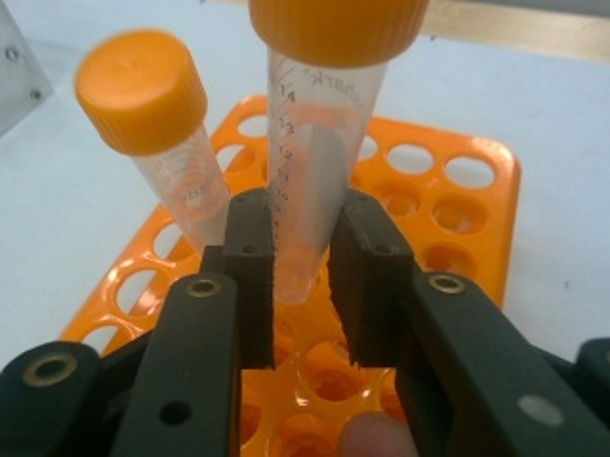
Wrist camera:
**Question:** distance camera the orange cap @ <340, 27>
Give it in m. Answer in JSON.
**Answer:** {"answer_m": 0.045}

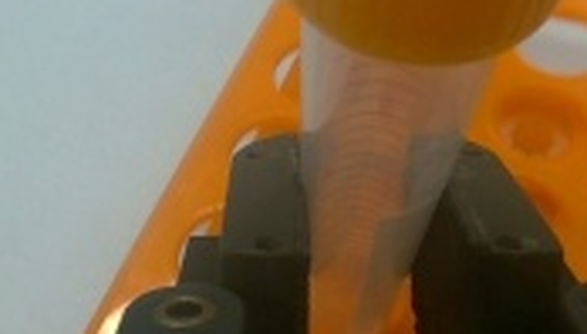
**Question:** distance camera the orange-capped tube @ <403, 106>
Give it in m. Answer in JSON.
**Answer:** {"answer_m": 0.063}

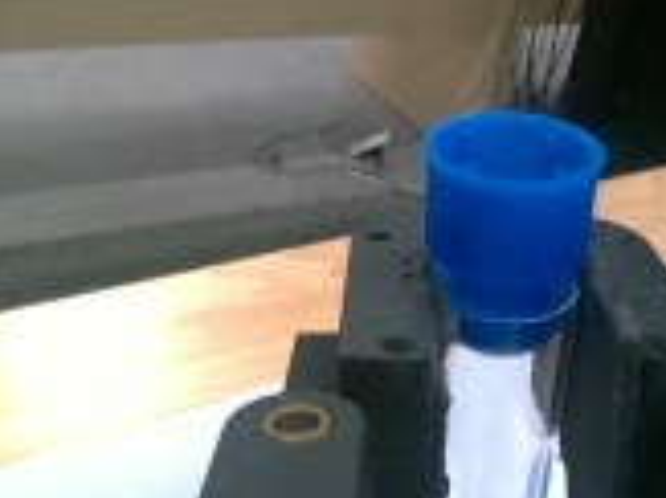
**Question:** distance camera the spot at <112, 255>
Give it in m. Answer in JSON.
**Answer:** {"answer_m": 1.553}

